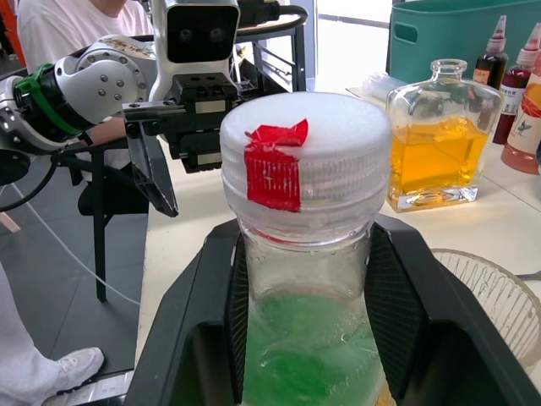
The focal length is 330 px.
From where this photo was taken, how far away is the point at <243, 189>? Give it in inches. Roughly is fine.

3

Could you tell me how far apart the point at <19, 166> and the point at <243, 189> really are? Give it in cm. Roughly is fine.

31

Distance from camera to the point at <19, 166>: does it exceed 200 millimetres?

Yep

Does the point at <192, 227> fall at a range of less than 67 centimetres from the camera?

Yep

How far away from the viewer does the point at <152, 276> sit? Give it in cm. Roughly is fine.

30

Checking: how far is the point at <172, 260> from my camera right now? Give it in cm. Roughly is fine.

31

